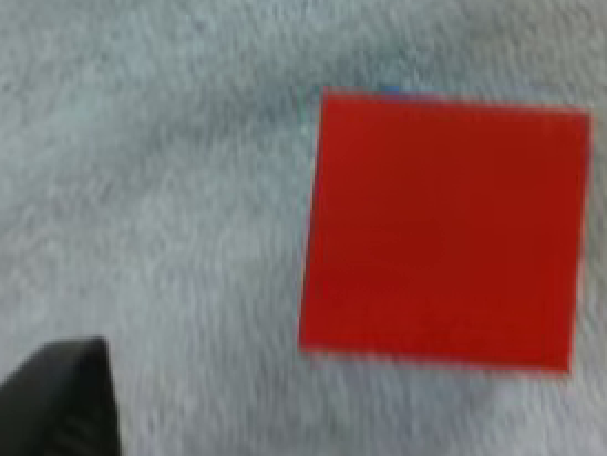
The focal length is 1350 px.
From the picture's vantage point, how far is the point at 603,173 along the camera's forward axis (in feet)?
0.888

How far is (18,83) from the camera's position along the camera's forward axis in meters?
0.290

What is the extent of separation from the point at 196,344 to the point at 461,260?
9.6 cm

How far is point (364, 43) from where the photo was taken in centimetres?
27.8

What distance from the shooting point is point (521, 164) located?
0.197 meters

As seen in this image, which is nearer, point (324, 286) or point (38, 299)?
point (324, 286)

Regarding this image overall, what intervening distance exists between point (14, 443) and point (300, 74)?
7.35 inches

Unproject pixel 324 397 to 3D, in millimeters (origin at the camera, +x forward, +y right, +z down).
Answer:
(278, 4, 35)

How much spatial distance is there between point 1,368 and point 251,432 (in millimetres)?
55

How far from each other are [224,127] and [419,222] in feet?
0.299

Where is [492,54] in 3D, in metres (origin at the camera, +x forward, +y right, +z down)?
(0.274, 0.039, -0.036)

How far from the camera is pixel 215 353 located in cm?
28.1

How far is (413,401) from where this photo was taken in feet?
0.903

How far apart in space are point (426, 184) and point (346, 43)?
86 millimetres

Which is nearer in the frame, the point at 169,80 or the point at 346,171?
the point at 346,171

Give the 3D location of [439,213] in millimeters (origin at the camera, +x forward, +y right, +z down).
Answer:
(199, 20, -2)

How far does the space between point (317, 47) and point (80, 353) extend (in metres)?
0.170

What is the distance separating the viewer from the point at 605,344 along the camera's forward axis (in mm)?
270

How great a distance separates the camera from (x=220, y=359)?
28.1cm

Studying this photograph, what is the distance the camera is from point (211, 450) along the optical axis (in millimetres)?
281
